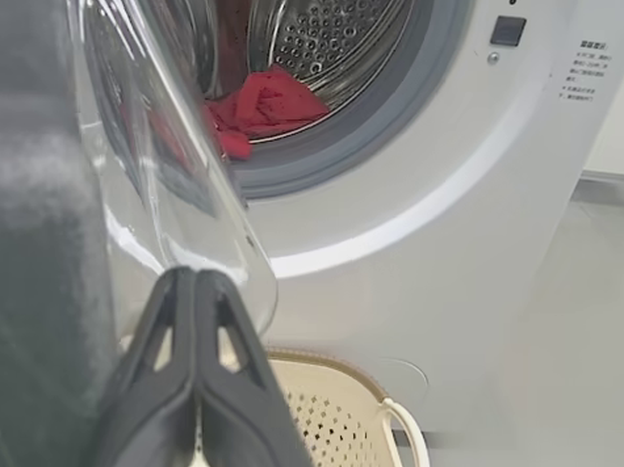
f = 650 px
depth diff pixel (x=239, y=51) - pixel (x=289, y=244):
227 millimeters
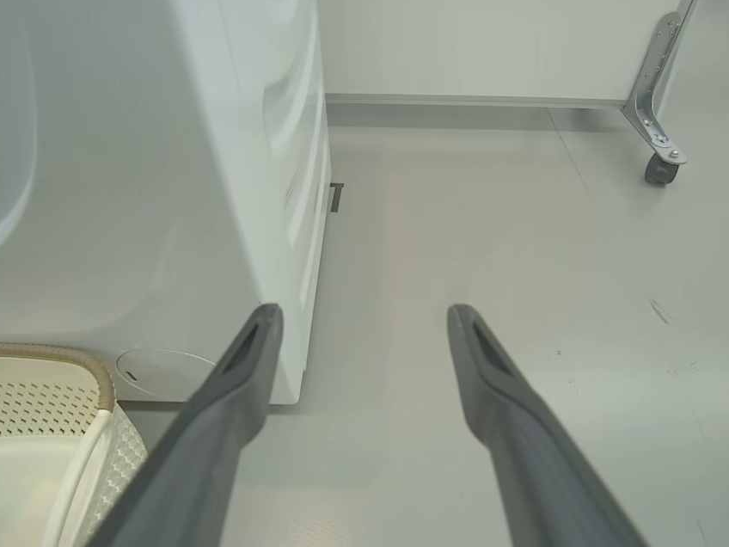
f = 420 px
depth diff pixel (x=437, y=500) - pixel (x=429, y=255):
-214 millimeters
